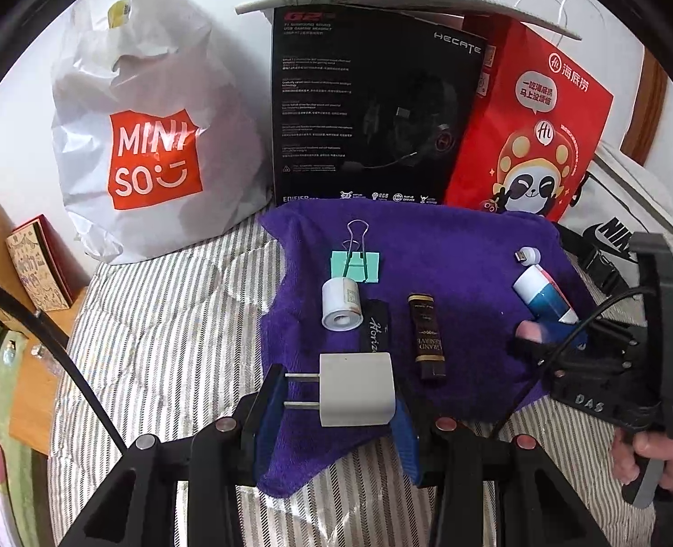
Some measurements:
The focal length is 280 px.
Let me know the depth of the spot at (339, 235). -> Approximately 27.1 cm
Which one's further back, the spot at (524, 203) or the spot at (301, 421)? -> The spot at (524, 203)
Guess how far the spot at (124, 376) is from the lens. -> Approximately 16.7 cm
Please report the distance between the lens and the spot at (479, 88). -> Approximately 21.7 cm
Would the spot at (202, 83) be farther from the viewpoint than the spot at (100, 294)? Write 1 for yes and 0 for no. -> 0
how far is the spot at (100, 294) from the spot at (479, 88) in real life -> Approximately 45.7 cm
